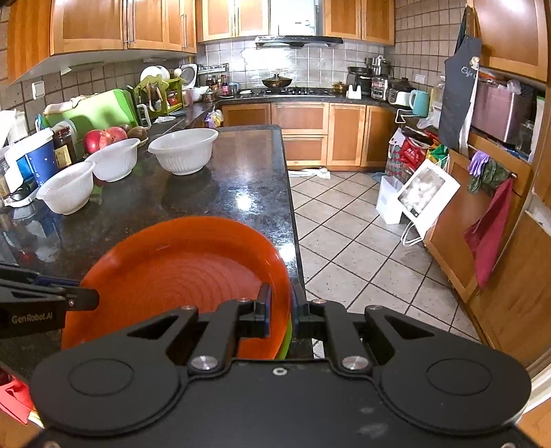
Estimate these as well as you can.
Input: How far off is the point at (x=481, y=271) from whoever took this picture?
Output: Approximately 1.01 m
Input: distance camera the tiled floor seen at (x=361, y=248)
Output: Approximately 1.79 m
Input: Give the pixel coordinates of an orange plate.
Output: (x=179, y=276)
